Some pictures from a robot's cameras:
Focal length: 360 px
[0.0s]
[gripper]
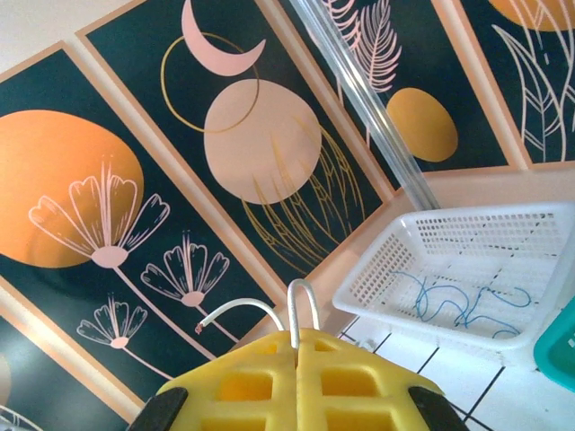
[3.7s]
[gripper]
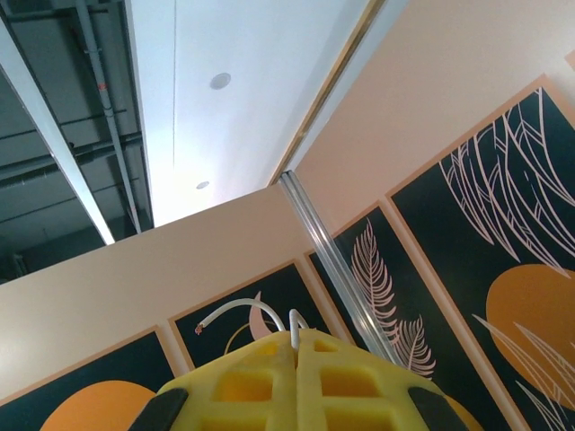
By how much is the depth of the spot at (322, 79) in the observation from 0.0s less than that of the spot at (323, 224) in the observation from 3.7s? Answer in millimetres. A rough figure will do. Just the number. 137
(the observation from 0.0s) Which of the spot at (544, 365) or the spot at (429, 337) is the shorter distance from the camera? spot at (544, 365)
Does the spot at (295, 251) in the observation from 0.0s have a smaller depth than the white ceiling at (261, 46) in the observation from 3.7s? Yes.
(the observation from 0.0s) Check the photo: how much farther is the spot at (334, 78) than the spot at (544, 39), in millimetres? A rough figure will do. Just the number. 306
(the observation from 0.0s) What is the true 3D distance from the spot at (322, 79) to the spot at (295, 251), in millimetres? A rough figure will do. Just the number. 378
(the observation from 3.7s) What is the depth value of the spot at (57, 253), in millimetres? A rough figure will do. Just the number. 4041
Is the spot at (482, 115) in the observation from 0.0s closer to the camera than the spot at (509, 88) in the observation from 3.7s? No.
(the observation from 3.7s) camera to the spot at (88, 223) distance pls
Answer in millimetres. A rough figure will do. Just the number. 4198
